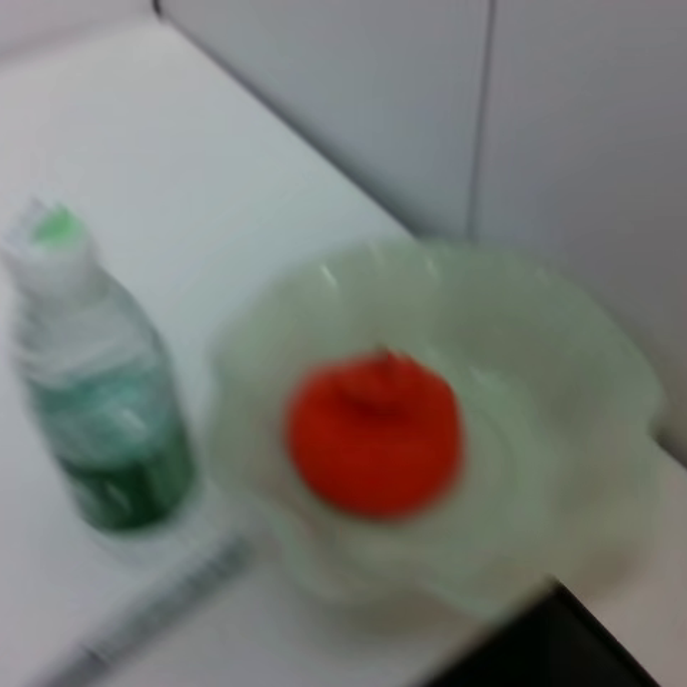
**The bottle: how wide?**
5.3 cm

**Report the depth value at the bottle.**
32.4 cm

